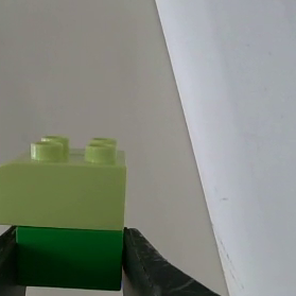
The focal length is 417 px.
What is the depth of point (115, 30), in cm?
56.3
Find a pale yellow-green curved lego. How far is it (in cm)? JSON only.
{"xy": [54, 185], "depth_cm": 12.1}
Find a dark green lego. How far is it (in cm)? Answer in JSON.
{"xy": [68, 257], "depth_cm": 12.5}
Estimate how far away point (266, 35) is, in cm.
35.1
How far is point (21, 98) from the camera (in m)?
0.554
